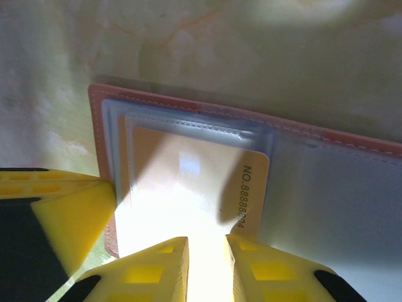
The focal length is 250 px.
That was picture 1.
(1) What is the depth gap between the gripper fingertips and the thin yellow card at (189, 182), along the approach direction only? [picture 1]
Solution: 0.7 inches
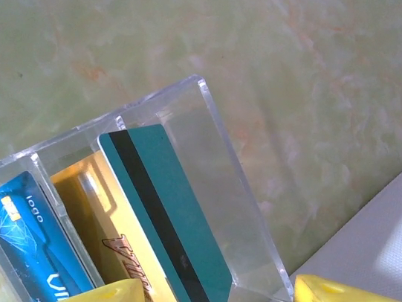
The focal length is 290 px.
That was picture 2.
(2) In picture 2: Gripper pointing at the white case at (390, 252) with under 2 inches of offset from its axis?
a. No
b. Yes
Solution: a
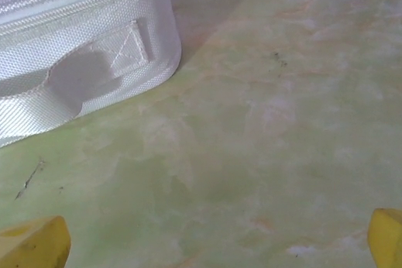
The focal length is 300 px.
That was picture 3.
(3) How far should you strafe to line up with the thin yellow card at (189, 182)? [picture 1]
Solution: 0.3 inches left
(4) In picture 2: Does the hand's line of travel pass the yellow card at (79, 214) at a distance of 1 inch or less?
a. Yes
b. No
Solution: b
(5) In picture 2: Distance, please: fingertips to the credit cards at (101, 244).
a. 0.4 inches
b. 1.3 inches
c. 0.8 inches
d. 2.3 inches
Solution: d
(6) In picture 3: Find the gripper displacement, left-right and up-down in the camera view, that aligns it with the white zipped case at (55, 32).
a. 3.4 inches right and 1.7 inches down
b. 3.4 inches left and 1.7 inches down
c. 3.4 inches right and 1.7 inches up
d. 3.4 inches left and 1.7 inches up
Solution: d
